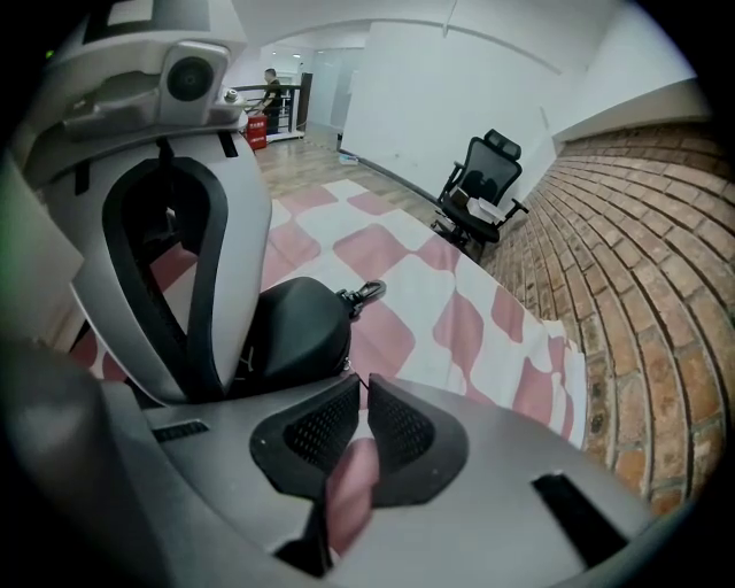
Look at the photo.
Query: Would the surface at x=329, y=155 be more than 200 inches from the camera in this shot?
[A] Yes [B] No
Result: B
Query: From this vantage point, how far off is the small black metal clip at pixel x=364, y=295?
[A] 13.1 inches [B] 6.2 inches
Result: B
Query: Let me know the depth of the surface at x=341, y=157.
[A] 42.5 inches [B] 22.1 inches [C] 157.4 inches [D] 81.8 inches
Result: D
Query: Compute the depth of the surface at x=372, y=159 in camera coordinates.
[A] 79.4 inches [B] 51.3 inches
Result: A
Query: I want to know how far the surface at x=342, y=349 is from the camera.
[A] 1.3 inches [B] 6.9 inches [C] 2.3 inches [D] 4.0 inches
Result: D
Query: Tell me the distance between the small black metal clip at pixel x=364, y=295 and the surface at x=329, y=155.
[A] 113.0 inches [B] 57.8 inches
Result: A
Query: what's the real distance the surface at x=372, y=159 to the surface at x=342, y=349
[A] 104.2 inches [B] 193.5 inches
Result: A
